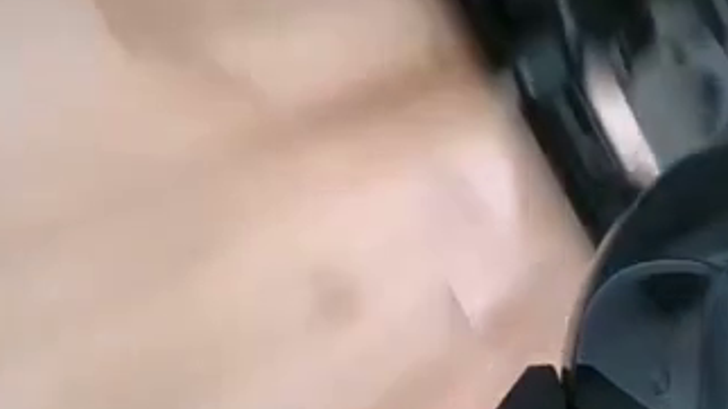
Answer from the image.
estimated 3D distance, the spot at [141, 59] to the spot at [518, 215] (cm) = 24.4
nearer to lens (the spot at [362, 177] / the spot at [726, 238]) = spot at [726, 238]
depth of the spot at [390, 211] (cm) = 38.9
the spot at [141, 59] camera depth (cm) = 32.8
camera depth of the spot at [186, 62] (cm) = 34.2
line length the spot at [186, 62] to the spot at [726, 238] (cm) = 27.1
